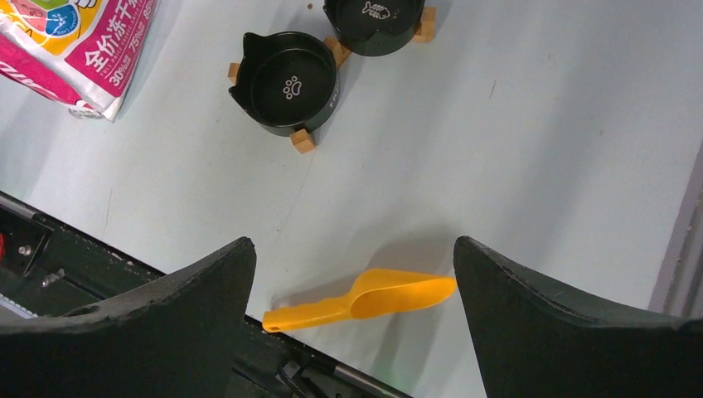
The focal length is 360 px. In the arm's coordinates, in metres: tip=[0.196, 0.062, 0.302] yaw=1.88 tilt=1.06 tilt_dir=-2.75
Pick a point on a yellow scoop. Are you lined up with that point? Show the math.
Yellow scoop: at (373, 297)
Spot straight below the gripper: (391, 254)
Offset right in the picture ≈ -0.018 m
Offset up in the picture ≈ -0.048 m
Picture right, in the arm's axes = (cos(yaw), sin(yaw)) = (cos(1.88), sin(1.88)) = (-0.304, 0.953)
Picture up, in the arm's axes = (-sin(yaw), cos(yaw)) = (-0.953, -0.304)
Move = offset right * picture right + offset up * picture up = -0.018 * (-0.304, 0.953) + (-0.048) * (-0.953, -0.304) = (0.051, -0.003) m
Target = tip + move = (0.196, 0.062) + (0.051, -0.003) = (0.247, 0.059) m
Distance to move = sqrt(0.051^2 + (-0.003)^2) = 0.051 m
Lined up (within 0.02 m)? 0.051 >= 0.02, so no
